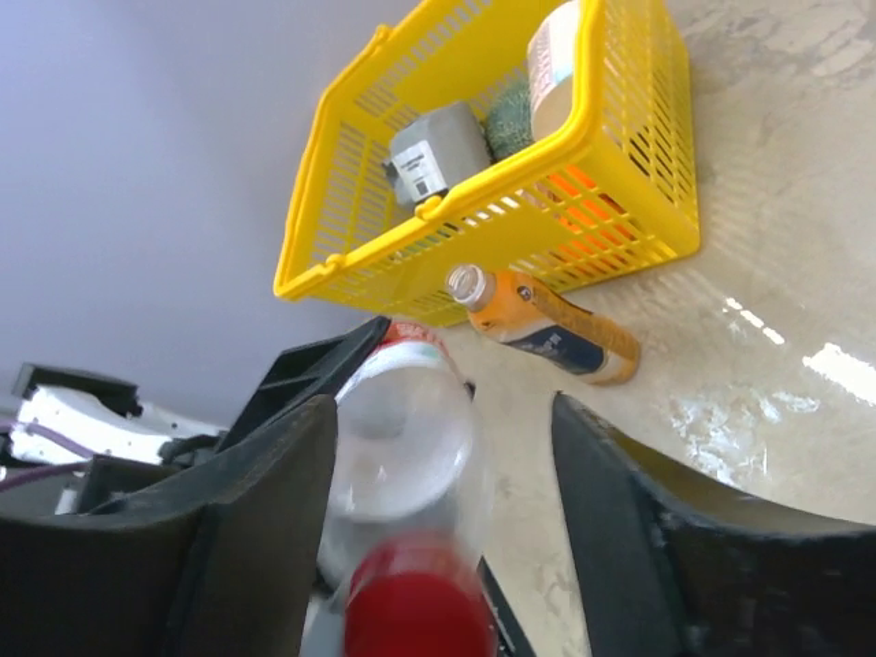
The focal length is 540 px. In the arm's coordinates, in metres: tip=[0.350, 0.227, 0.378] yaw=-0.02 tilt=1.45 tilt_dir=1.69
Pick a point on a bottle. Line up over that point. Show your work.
Bottle: at (512, 307)
Going straight down, the gripper lands at: (842, 541)
Offset right in the image ≈ -0.125 m
Offset up in the image ≈ 0.170 m
Image right, in the arm's axes = (cos(yaw), sin(yaw)) = (cos(-0.02), sin(-0.02)) = (1.000, -0.020)
Image up, in the arm's axes = (-sin(yaw), cos(yaw)) = (0.020, 1.000)
Move = offset right · image right + offset up · image up = -0.125 · (1.000, -0.020) + 0.170 · (0.020, 1.000) = (-0.122, 0.173) m
New position = tip + move = (0.350, 0.227) + (-0.122, 0.173) = (0.228, 0.400) m
Length of the move = √((-0.122)² + 0.173²) = 0.212 m
Lined up already (within 0.02 m)? 0.212 ≥ 0.02, so no
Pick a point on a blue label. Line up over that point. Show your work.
Blue label: at (576, 355)
Going straight down, the gripper lands at: (842, 541)
Offset right in the image ≈ -0.133 m
Offset up in the image ≈ 0.162 m
Image right, in the arm's axes = (cos(yaw), sin(yaw)) = (cos(-0.02), sin(-0.02)) = (1.000, -0.020)
Image up, in the arm's axes = (-sin(yaw), cos(yaw)) = (0.020, 1.000)
Move = offset right · image right + offset up · image up = -0.133 · (1.000, -0.020) + 0.162 · (0.020, 1.000) = (-0.130, 0.165) m
New position = tip + move = (0.350, 0.227) + (-0.130, 0.165) = (0.220, 0.392) m
Length of the move = √((-0.130)² + 0.165²) = 0.210 m
Lined up already (within 0.02 m)? 0.210 ≥ 0.02, so no
